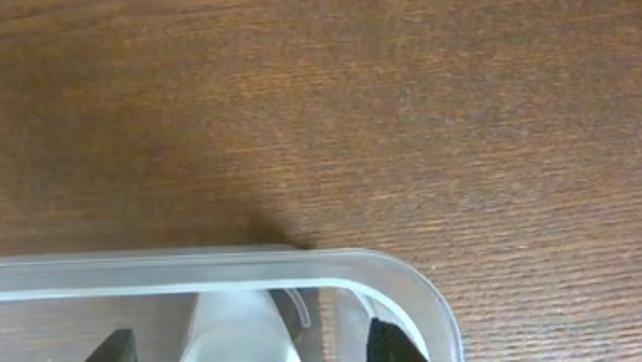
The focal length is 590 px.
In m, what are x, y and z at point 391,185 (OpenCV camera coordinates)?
(0.024, 0.001, 0.216)

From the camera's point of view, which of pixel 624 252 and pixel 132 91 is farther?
pixel 624 252

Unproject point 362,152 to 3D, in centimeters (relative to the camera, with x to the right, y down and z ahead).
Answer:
(1.4, -1.0, 21.4)

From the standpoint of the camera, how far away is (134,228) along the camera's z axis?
0.204m

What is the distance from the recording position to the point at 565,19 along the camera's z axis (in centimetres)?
22.4

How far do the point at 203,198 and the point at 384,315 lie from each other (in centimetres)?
10.5

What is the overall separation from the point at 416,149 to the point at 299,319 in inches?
2.88

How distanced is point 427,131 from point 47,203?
5.46 inches

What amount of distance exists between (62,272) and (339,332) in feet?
0.402

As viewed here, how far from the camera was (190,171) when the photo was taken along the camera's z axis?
8.11 inches

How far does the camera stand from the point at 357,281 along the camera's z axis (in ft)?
0.372

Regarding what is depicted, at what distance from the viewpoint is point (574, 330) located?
8.90 inches

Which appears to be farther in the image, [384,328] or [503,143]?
[503,143]

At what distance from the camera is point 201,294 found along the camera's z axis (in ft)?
0.664

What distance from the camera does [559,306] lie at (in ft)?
0.739

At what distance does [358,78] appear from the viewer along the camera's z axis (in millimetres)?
214

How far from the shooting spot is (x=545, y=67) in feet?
0.732

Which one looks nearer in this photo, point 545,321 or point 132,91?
point 132,91

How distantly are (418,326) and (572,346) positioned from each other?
0.134 m

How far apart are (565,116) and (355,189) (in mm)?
80

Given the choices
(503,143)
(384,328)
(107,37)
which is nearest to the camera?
(384,328)

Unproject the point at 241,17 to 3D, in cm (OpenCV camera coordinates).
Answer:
(-2.9, -5.9, 20.8)

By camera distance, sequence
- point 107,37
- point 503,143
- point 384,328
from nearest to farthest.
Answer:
point 384,328
point 107,37
point 503,143
